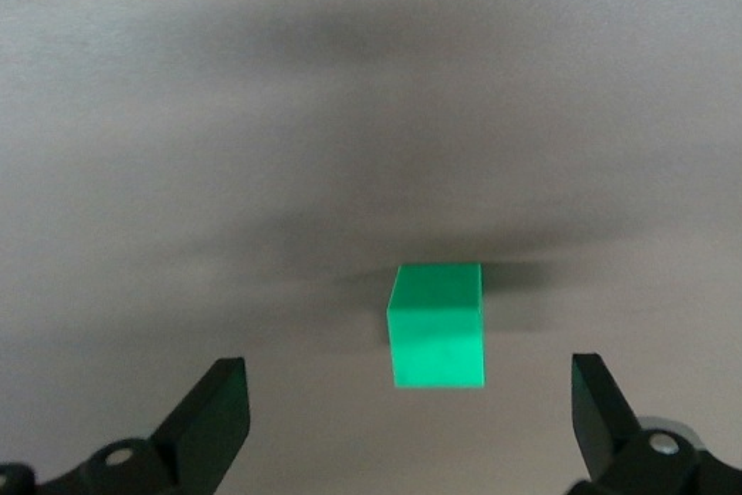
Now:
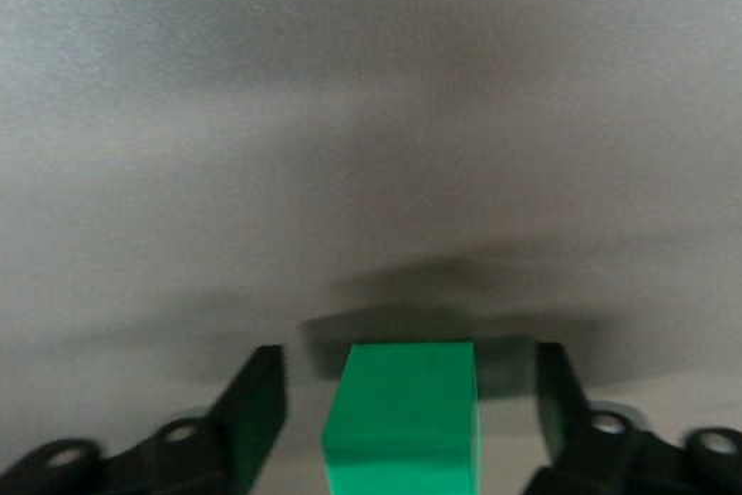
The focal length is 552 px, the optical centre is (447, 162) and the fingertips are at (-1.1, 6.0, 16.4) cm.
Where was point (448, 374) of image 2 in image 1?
[465, 280]
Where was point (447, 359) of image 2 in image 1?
[464, 272]
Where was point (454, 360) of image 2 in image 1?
[469, 273]
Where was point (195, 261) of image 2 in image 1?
[262, 196]
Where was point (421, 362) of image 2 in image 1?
[445, 272]
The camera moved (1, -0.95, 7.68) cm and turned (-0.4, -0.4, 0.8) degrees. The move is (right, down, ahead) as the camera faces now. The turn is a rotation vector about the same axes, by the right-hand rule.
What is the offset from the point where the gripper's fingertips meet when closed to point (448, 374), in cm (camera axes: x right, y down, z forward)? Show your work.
Same point in image 1: (465, 280)
Lens distortion: small
Without the rotation = (465, 280) rotated by (0.4, 0.4, -0.8) degrees = (470, 276)
Shift in y = 276 - 374 = -98 px
Pixels from centre = 276 - 162 = 114 px
Depth = (focal length * move down - pixels from centre * move ahead) / shift = (552 * (-0.95) - 114 * 7.68) / (-98) = (-524.4 - 875.52) / (-98) = -1399.92 / (-98) = 14.3 cm
Right of the camera = (x - centre x) * depth / focal length = (448 - 447) * 14.3 / 552 = 0.0 cm
Down from the camera = (y - centre y) * depth / focal length = (374 - 162) * 14.3 / 552 = 5.5 cm
Offset = (right, down, depth) - fingertips = (0.0, 5.5, 14.3) - (-1.1, 6.0, 16.4) = (1.1, -0.5, -2.1) cm
Between the fingers? yes
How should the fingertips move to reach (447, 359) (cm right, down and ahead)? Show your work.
Same point in image 1: (464, 272)
Lens distortion: small
Without the rotation = (464, 272) rotated by (0.4, 0.4, -0.8) degrees = (469, 268)
Shift in y = 268 - 359 = -91 px
Pixels from centre = 268 - 162 = 106 px
Depth = (focal length * move down - pixels from centre * move ahead) / shift = (552 * (-0.95) - 106 * 7.68) / (-91) = (-524.4 - 814.08) / (-91) = -1338.48 / (-91) = 14.7 cm
Right of the camera = (x - centre x) * depth / focal length = (447 - 447) * 14.7 / 552 = 0.0 cm
Down from the camera = (y - centre y) * depth / focal length = (359 - 162) * 14.7 / 552 = 5.2 cm
Offset = (right, down, depth) - fingertips = (0.0, 5.2, 14.7) - (-1.1, 6.0, 16.4) = (1.1, -0.8, -1.7) cm
Between the fingers? yes
